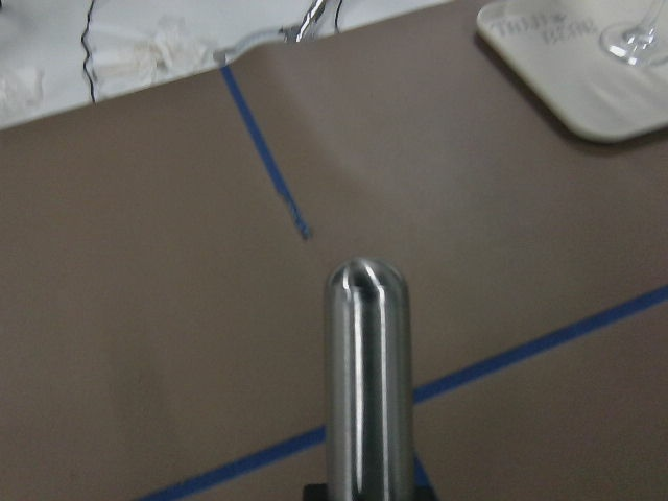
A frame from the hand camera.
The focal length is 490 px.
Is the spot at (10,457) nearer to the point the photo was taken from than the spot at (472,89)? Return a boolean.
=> True
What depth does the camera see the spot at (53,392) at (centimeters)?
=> 32.7 cm.
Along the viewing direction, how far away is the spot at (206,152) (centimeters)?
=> 44.0 cm.
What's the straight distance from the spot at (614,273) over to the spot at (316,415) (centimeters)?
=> 23.5 cm.
